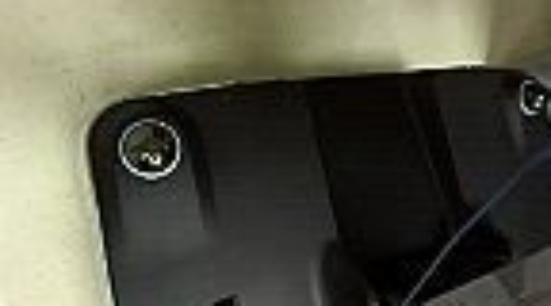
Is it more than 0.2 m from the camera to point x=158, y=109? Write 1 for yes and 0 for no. 1
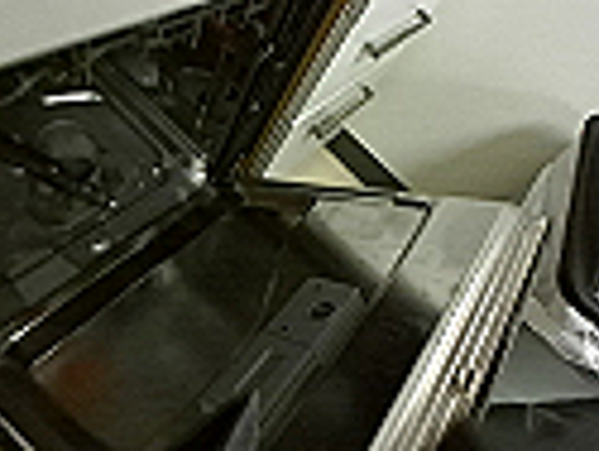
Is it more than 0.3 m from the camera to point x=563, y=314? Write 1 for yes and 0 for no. 1
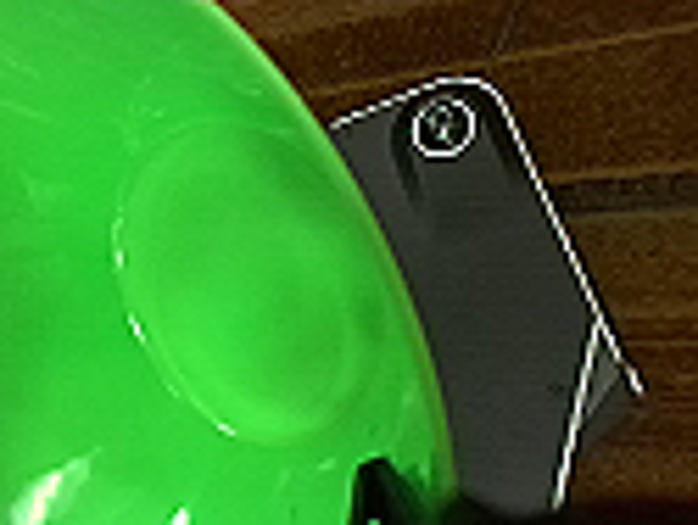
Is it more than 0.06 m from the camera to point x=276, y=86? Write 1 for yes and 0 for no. 1
